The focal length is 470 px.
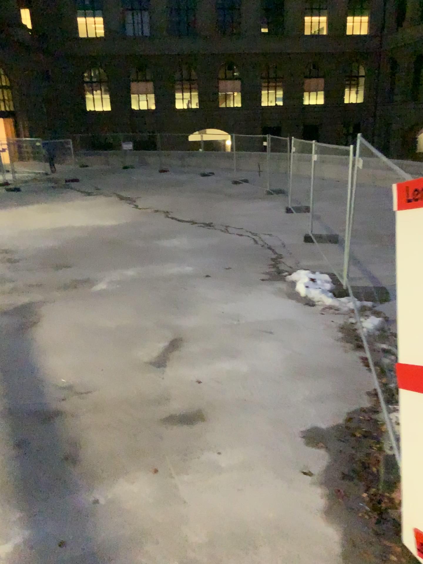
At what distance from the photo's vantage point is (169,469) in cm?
342

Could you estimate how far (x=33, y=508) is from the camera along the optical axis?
10.2ft

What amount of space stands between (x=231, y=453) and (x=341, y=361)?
1749 mm

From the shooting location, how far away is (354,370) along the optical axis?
15.1 feet

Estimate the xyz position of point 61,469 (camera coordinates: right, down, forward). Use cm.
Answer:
(-109, 141, 343)

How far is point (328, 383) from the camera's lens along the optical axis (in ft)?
14.4

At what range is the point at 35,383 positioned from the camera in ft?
14.8

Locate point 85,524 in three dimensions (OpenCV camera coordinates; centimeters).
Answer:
(-79, 158, 297)

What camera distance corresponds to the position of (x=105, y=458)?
354cm

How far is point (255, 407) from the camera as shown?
409cm

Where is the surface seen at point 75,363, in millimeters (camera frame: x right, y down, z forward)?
(-1410, 912, 4879)

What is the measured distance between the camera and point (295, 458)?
3.49 metres

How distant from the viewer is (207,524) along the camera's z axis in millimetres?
2963

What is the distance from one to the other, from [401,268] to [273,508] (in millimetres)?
1741

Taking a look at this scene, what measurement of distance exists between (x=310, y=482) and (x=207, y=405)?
1177 mm

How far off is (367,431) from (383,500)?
28.9 inches
